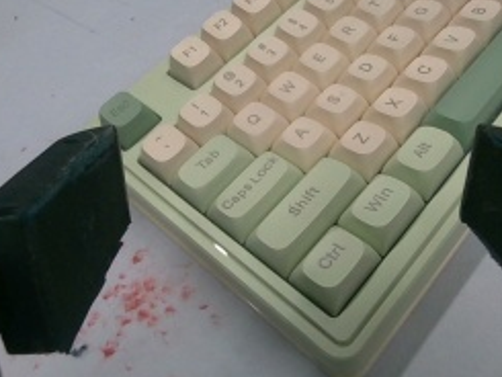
Centring the keyboard near (398, 39) horizontally in the frame: does it need to travel right or left?
left

The keyboard near (398, 39) is the target. Which way does the pale green key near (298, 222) have to move in the image to reach it, right or left?
right

The pale green key stays where it is. Does the keyboard near (398, 39) need to move up or down in the image to get there?
down

Is the width of the pale green key small enough for fingers that open to 3 centimetres? Answer yes or no.
yes

